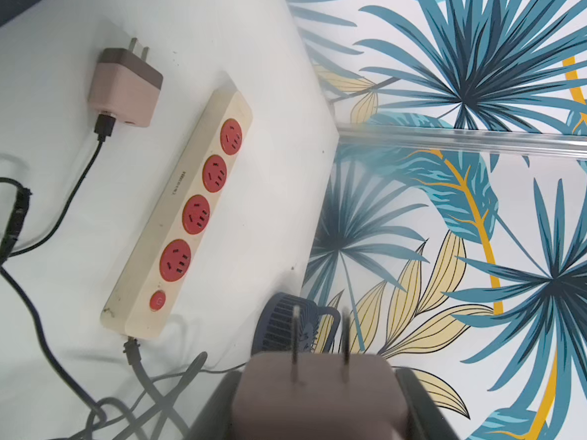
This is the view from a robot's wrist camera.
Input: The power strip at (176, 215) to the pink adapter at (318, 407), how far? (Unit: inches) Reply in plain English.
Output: roughly 10.7 in
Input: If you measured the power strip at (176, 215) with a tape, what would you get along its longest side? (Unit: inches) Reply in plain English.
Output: Probably 9.7 in.
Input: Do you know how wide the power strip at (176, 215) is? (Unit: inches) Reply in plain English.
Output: Best guess: 2.0 in.
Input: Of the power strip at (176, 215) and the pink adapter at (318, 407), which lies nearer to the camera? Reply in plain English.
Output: The pink adapter is closest.
